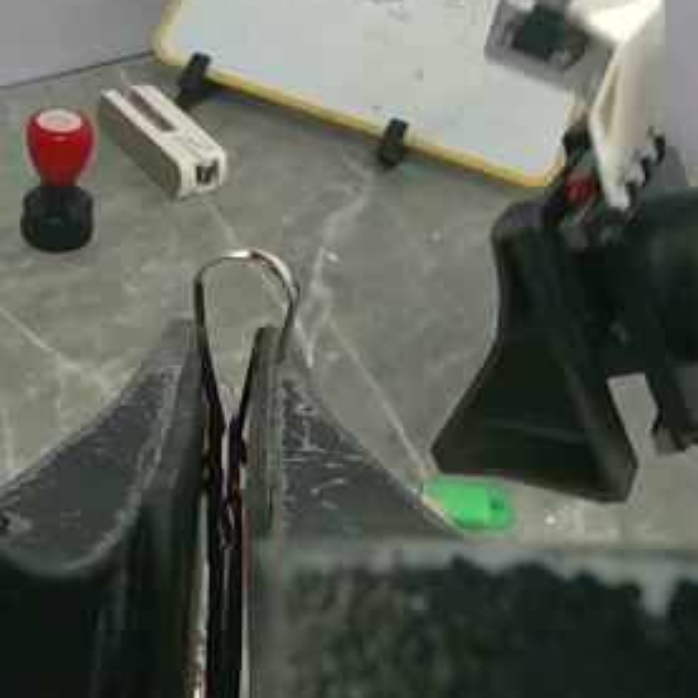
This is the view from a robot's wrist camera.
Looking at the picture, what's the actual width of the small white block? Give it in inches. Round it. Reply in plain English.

The breadth of the small white block is about 2 inches.

